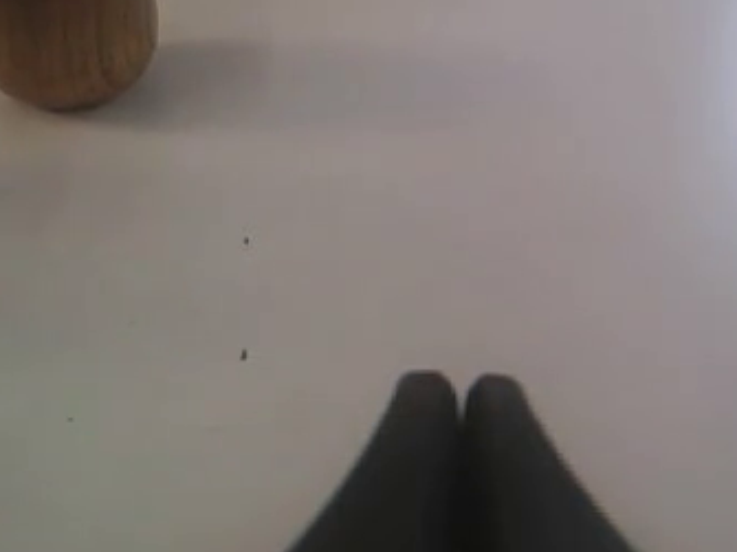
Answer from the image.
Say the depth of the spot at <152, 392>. 13.6 inches
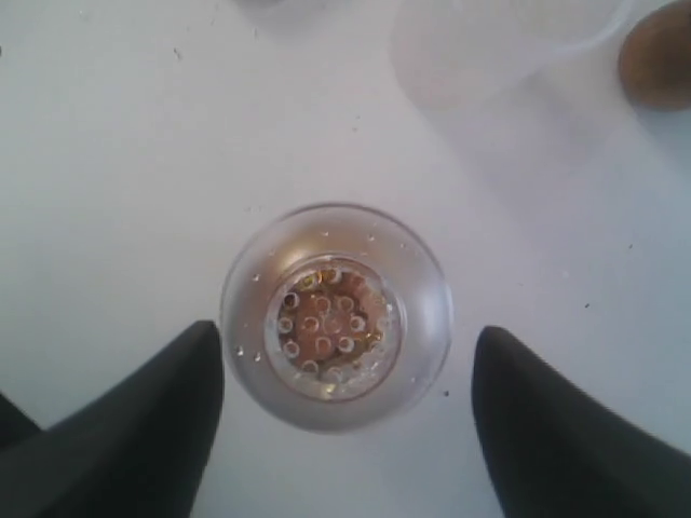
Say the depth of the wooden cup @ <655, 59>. 14.1 inches
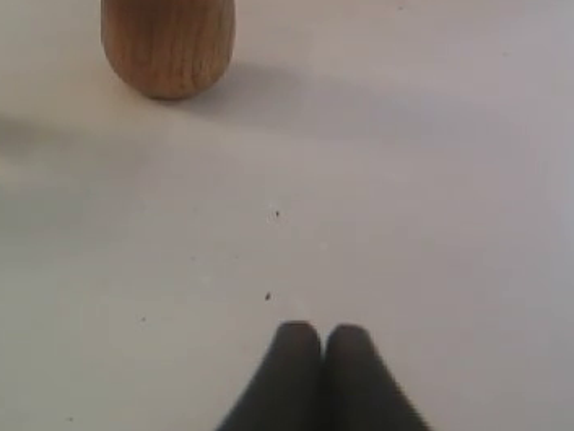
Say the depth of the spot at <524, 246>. 15.6 inches
